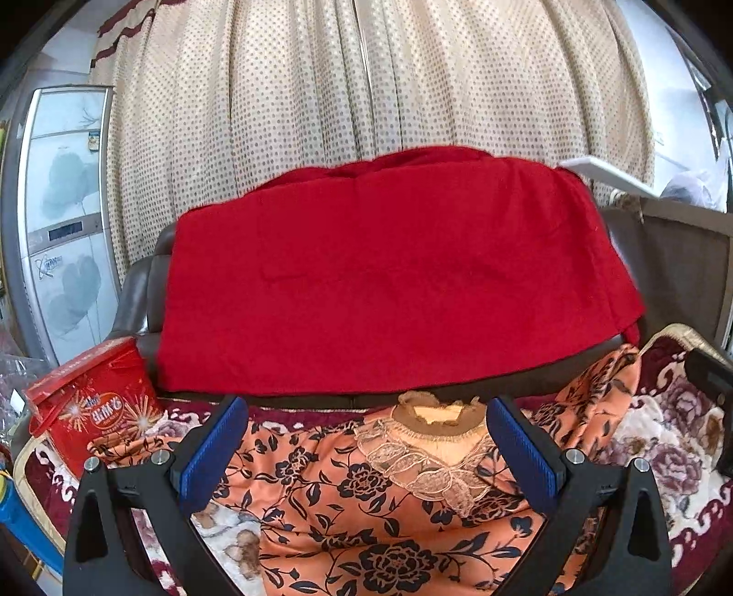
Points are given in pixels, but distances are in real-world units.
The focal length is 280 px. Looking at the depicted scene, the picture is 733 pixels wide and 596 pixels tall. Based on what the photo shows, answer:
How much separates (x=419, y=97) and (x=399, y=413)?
821 millimetres

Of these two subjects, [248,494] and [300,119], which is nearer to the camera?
[248,494]

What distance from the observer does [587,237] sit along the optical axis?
1.463ft

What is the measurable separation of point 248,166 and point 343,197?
0.445m

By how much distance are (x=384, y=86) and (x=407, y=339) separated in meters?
0.718

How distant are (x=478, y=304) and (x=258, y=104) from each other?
86.3 centimetres

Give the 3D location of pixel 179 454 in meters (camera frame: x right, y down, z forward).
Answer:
(-0.058, 0.043, 0.064)

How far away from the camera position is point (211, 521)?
0.240m

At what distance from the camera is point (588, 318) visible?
1.419 feet

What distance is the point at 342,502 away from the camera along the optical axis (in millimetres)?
278

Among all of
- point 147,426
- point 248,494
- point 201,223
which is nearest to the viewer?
point 248,494

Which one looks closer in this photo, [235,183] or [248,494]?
[248,494]

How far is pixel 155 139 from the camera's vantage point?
0.647 meters

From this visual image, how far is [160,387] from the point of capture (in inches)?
22.52

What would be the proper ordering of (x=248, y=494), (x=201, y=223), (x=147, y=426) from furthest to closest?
1. (x=201, y=223)
2. (x=147, y=426)
3. (x=248, y=494)

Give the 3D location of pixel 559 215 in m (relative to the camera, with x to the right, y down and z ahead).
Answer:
(0.415, -0.214, 0.473)

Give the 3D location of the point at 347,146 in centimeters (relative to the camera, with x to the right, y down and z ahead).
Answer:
(-5.8, -48.8, 71.2)

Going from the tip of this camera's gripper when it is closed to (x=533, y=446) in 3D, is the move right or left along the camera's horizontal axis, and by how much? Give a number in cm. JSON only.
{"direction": "right", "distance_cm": 5.4}

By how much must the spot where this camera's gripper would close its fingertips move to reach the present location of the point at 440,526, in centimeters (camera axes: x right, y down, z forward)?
(7.6, 18.3, 8.9)

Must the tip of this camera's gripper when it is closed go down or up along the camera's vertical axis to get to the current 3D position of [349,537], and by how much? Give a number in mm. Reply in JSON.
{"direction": "down", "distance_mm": 204}

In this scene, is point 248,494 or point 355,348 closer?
point 248,494

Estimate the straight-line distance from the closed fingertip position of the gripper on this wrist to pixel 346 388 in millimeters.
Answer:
390

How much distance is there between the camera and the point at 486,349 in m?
0.472

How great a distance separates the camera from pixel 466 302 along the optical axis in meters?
0.501

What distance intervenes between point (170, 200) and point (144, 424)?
77.6 cm

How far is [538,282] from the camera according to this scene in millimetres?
476

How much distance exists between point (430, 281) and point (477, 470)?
34.9cm
